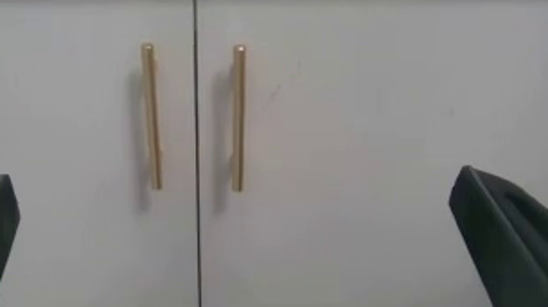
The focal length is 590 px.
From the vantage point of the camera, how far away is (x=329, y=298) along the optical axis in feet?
2.217

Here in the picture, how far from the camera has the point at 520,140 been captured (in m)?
0.594

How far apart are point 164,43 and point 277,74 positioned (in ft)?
0.338

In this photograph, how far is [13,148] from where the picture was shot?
548 millimetres

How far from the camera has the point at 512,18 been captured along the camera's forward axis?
53.4 centimetres

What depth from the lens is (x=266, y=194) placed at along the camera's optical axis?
1.964ft

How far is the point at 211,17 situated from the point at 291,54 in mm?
78

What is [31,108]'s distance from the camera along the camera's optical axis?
53.0 cm

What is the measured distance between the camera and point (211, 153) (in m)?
0.571

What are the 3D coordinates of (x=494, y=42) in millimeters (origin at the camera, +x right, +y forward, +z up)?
(185, 542, 93)

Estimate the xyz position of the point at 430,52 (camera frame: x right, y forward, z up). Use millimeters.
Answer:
(131, 542, 85)

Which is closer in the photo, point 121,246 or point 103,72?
point 103,72

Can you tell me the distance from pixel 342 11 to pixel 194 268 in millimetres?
309

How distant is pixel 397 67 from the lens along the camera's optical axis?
1.790ft

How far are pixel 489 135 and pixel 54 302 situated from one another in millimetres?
496

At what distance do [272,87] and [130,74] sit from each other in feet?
0.418

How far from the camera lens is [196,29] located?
51.5cm

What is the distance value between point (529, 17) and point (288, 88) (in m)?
0.206

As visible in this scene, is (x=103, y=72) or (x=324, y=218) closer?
(x=103, y=72)

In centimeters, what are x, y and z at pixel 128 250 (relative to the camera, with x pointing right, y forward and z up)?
(-15.9, 61.9, -10.5)

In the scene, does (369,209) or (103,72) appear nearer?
(103,72)
